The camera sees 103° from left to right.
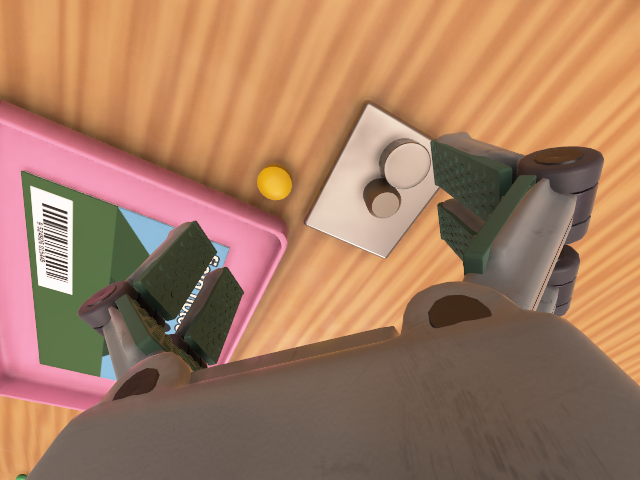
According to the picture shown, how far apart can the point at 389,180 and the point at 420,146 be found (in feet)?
0.10

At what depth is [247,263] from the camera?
0.26 meters

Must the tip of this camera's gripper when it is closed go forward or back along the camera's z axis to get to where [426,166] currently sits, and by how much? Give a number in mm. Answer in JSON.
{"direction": "forward", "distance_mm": 56}

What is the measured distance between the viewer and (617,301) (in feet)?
0.99

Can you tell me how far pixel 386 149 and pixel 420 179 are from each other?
0.110ft

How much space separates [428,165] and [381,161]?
33 millimetres

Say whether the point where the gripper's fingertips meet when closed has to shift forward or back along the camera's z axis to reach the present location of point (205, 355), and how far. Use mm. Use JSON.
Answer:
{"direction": "back", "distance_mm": 21}

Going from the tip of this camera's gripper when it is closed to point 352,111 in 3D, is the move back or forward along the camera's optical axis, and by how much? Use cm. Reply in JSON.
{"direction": "forward", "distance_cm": 6.4}

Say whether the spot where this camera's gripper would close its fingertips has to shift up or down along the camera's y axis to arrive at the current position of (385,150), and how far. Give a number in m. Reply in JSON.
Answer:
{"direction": "up", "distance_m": 0.061}

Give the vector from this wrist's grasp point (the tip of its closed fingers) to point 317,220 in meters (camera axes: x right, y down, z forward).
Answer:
(-0.003, -0.011, 0.095)

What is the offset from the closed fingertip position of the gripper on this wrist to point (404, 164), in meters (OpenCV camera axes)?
(0.060, -0.048, 0.055)

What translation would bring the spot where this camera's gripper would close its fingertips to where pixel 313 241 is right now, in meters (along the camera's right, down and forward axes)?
(-0.007, 0.007, 0.123)

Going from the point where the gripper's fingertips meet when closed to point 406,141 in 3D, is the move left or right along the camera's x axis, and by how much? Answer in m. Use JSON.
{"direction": "right", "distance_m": 0.059}

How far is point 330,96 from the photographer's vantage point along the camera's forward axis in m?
0.19

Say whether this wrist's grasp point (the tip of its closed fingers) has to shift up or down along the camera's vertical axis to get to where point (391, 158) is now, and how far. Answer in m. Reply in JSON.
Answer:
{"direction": "up", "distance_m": 0.052}

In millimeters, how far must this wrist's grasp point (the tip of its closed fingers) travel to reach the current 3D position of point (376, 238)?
117

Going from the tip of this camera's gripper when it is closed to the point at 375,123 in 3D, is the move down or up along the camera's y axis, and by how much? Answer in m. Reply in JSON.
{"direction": "up", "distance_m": 0.078}

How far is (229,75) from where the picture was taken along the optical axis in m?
0.18

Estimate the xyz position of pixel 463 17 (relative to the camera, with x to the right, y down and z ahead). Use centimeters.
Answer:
(9.3, -14.4, 16.6)

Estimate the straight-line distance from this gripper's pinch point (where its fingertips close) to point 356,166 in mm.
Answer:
92
